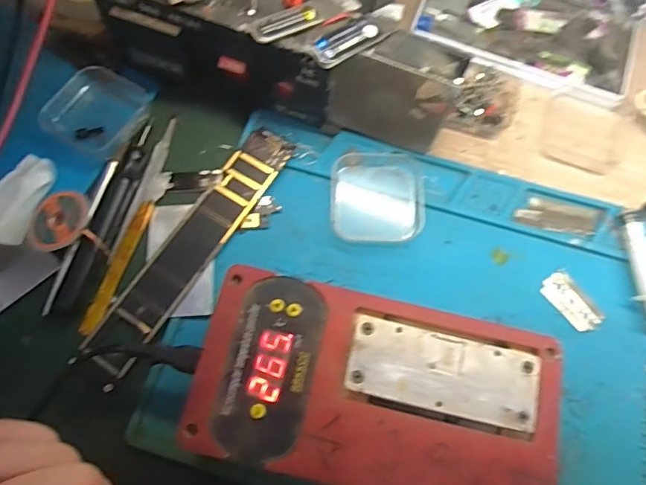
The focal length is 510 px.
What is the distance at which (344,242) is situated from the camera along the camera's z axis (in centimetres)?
35.2

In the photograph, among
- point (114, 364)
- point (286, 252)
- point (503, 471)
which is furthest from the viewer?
point (286, 252)

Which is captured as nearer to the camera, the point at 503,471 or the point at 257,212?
the point at 503,471

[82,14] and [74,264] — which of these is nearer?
[74,264]

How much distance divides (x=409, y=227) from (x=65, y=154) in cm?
24.7

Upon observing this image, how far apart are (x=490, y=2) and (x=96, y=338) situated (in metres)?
0.40

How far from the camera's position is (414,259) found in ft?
1.17

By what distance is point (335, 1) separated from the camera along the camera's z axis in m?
0.32

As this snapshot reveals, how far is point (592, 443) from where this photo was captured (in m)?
0.31

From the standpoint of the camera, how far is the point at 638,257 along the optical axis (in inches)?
13.67

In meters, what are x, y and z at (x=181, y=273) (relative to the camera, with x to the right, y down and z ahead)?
(-0.093, 0.020, 0.334)

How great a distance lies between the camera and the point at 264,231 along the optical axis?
35.1 cm

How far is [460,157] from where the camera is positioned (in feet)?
1.27

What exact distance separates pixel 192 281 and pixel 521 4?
1.147 feet

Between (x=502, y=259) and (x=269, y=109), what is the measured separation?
0.20 meters

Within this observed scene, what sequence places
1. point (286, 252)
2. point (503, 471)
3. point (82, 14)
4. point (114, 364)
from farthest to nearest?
point (82, 14) > point (286, 252) > point (114, 364) > point (503, 471)

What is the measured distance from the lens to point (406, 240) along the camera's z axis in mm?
357

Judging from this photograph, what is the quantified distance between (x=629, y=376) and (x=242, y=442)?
25.2 cm

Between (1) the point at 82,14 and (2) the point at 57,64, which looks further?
(1) the point at 82,14

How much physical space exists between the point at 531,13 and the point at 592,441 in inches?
13.16

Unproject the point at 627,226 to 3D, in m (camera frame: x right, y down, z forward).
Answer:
(0.212, -0.011, 0.354)

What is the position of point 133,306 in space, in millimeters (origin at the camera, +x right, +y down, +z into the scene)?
(-123, 41, 330)

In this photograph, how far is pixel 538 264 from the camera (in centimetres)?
35.3
